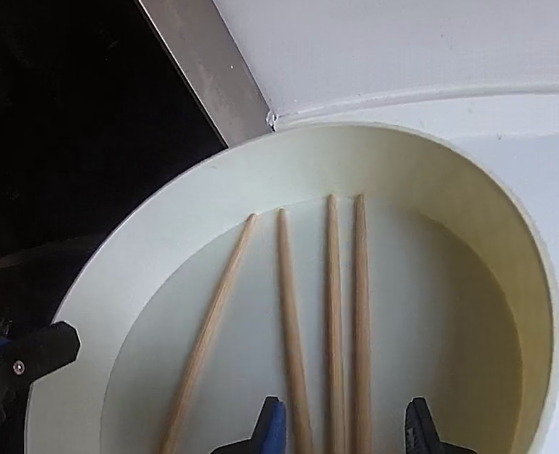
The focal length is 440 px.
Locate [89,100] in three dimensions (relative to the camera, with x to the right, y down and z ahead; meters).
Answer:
(-0.153, -0.106, 0.319)

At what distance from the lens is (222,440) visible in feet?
0.686

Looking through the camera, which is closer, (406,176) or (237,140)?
(406,176)

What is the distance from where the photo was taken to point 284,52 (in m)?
0.344

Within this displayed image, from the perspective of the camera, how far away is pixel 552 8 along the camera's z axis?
23.9 centimetres

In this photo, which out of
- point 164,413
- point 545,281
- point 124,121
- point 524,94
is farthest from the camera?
point 124,121

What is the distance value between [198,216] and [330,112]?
145mm

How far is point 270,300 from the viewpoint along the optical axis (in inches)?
10.32

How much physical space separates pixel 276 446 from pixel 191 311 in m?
0.201

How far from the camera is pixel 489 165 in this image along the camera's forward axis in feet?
0.994

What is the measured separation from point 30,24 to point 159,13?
110 millimetres

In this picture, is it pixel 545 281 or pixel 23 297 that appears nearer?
pixel 545 281

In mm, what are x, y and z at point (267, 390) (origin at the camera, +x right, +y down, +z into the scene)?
(-7, 85, 219)

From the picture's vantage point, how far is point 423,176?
238mm

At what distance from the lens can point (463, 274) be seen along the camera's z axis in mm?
217

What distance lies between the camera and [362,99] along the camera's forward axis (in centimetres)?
35.6

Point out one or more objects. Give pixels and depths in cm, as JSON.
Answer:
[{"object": "round cream tray", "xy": [527, 270], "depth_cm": 16.1}, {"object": "chopsticks", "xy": [336, 383], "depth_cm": 20.2}]

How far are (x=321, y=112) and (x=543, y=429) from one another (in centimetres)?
31.7
